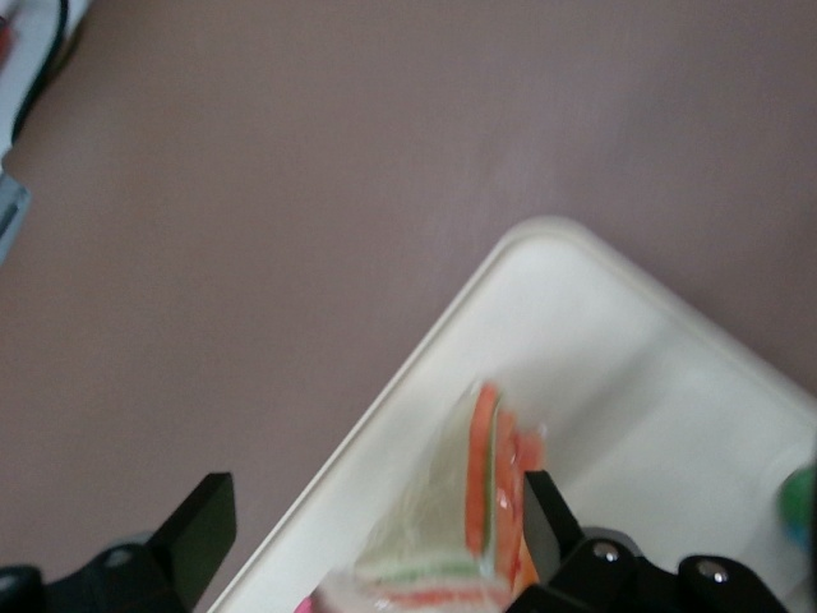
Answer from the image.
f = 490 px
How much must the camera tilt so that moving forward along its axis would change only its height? 12 degrees
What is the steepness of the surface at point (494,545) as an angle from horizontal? 22 degrees
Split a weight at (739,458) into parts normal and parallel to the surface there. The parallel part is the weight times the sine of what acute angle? 1 degree
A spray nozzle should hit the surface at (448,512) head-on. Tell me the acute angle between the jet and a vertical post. 38 degrees
